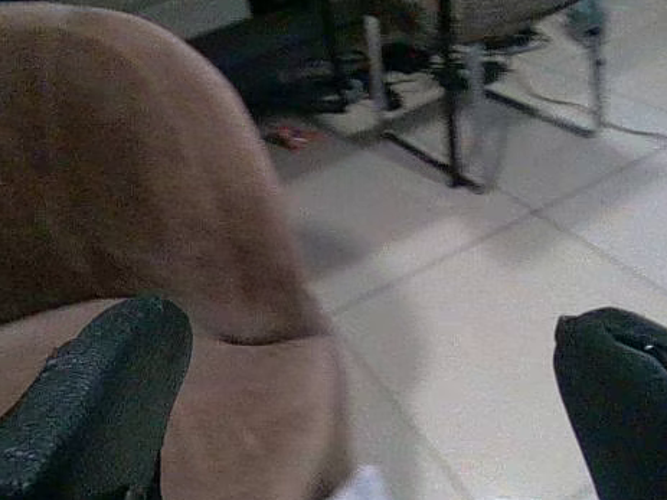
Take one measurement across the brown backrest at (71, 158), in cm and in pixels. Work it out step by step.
Actual size ≈ 34.8 cm
Edge pixels: (55, 6), (86, 298)
Size in pixels = √((86 - 55)² + (298 - 6)²) = 294 px
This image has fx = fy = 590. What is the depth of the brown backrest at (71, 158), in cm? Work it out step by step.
Depth = focal length · actual size / size in pixels = 590 · 34.8 / 294 = 69.8 cm
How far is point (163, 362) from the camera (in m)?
0.08
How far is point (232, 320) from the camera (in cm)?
60.8
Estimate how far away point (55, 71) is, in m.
0.64
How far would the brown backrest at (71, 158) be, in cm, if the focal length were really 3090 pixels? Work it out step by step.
Depth = focal length · actual size / size in pixels = 3090 · 34.8 / 294 = 365.8 cm
